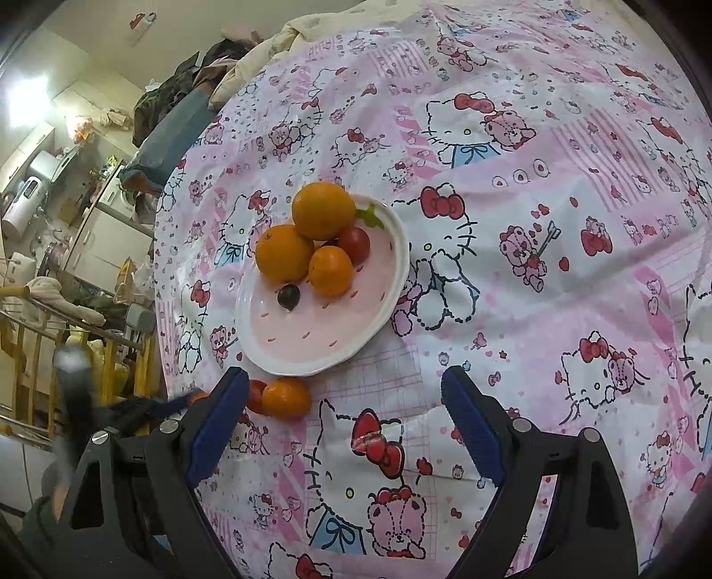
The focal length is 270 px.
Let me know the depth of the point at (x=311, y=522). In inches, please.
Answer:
7 in
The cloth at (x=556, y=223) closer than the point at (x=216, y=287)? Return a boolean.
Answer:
True
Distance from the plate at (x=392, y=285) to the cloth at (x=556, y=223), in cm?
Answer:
14 cm
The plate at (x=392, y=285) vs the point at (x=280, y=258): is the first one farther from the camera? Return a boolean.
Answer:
False
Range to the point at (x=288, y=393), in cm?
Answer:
22 cm
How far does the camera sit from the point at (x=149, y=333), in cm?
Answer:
155 cm
